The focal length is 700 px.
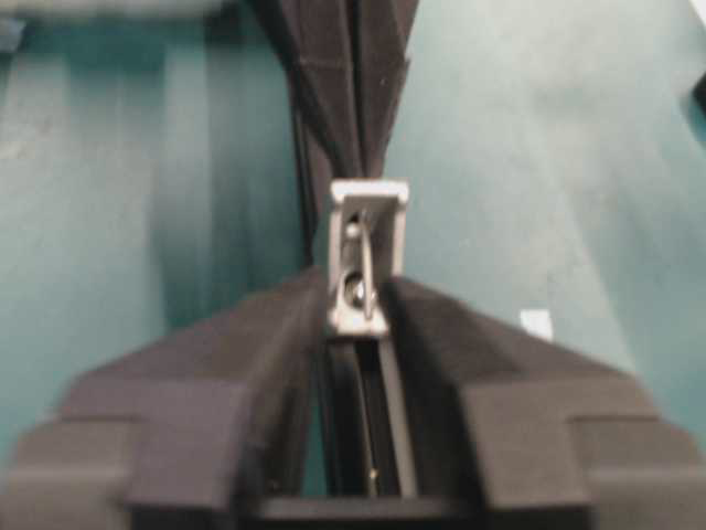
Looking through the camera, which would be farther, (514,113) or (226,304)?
(514,113)

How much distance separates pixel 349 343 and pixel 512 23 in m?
0.21

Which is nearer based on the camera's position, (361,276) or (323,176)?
(361,276)

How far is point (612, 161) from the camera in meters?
0.28

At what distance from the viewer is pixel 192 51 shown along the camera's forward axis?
10.72 inches

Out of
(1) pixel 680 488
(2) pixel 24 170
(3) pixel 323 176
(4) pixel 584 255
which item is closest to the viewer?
(1) pixel 680 488

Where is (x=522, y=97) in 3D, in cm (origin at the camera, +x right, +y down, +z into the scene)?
(7.5, -6.7, 29.1)

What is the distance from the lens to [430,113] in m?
0.28

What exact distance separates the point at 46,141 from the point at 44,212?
3.0 cm

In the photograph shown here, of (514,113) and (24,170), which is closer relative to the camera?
(24,170)

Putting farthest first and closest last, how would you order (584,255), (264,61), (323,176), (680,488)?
(264,61) > (584,255) > (323,176) > (680,488)

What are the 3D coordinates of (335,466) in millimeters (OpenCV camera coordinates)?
(-1, 48, 163)

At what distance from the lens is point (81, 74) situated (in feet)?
0.84

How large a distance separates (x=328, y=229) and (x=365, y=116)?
2.9cm

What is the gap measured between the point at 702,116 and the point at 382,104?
203 millimetres

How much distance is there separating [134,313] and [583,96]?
0.23 meters

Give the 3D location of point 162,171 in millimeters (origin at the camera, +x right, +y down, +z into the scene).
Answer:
(-61, -30, 238)

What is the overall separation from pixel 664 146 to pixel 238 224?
0.18 meters

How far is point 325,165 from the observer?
0.670ft

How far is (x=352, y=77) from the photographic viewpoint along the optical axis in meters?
0.17

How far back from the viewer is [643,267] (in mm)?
251

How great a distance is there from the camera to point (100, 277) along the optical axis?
0.697ft

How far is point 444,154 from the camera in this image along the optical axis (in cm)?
26.5
